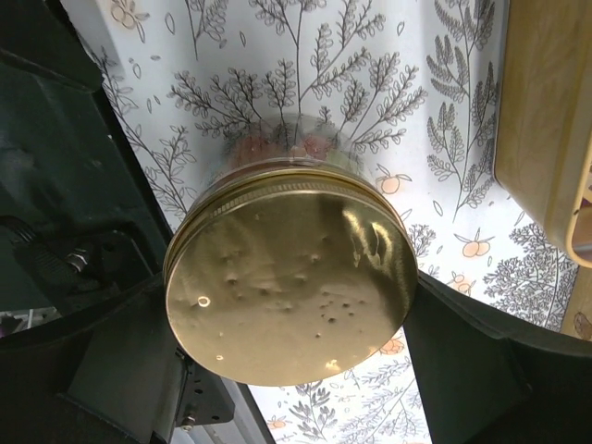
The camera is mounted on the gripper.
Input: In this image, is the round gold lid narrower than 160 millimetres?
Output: yes
